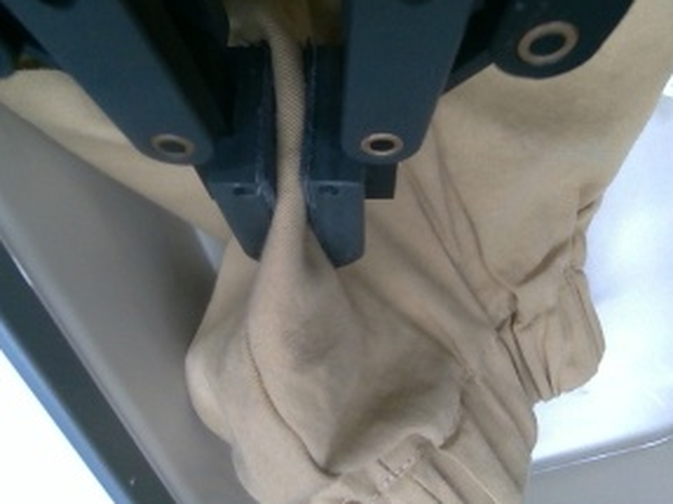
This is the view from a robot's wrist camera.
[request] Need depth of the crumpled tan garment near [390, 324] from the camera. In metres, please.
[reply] About 0.129 meters
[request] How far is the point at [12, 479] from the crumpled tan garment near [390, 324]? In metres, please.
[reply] About 0.217 meters
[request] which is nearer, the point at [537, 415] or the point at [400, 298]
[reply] The point at [400, 298]
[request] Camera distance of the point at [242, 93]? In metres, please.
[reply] About 0.082 meters
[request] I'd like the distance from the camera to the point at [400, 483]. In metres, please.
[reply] About 0.126 meters
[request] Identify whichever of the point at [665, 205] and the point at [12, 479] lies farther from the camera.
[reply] The point at [12, 479]
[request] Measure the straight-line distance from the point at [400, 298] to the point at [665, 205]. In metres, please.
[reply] About 0.115 meters
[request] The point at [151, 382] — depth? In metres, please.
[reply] About 0.131 meters
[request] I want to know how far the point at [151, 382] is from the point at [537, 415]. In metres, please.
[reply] About 0.164 meters
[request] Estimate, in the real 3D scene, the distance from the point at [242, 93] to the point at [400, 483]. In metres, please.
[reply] About 0.100 meters
